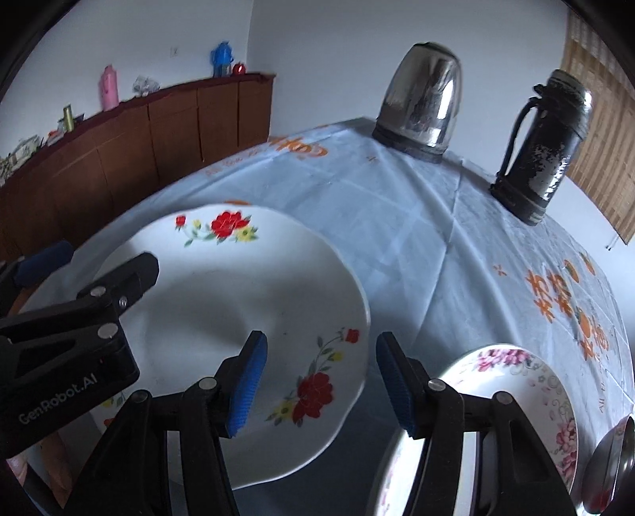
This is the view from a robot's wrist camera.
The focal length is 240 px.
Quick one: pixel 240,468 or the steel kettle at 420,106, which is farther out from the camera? The steel kettle at 420,106.
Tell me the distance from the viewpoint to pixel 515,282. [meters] 0.216 meters.
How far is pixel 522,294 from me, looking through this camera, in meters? 0.205 meters.
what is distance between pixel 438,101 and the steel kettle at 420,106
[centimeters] 3.9 centimeters.
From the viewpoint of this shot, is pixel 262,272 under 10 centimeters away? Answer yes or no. No.
